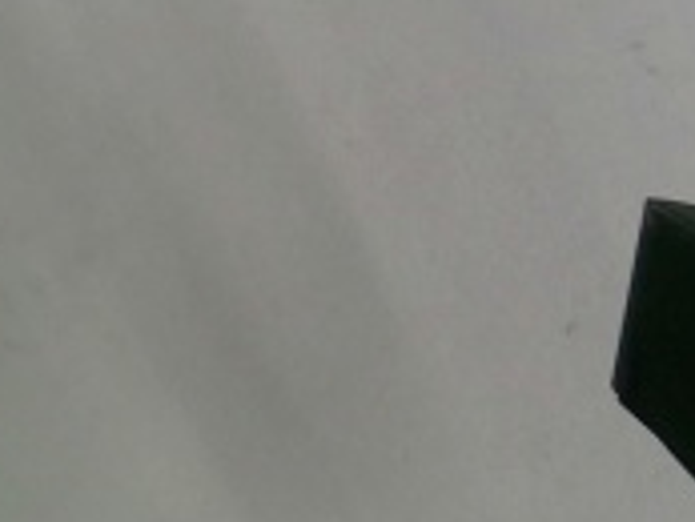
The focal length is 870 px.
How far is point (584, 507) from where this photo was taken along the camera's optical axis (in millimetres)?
201

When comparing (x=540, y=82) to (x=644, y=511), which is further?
(x=644, y=511)

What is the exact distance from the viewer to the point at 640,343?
105 millimetres

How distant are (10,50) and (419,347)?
4.05 inches

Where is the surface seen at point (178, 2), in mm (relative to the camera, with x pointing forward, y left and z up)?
(166, 33, 51)

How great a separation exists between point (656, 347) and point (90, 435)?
4.62 inches

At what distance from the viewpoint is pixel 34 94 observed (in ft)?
0.538

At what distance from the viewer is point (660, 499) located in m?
0.203

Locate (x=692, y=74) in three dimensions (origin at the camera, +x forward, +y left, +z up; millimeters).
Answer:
(188, -66, 37)

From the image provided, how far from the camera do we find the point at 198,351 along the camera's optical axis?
7.08 inches

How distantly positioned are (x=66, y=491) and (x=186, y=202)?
67 mm

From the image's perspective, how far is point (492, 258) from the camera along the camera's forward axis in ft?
0.614

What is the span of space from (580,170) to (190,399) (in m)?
0.091

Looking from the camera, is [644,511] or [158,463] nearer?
[158,463]

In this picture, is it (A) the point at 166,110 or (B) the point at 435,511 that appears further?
(B) the point at 435,511

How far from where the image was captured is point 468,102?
181 millimetres

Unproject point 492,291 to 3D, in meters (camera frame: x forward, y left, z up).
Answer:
(0.189, -0.028, -0.006)

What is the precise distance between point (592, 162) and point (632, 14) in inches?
1.17

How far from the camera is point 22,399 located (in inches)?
6.88

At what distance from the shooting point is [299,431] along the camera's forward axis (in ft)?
0.613
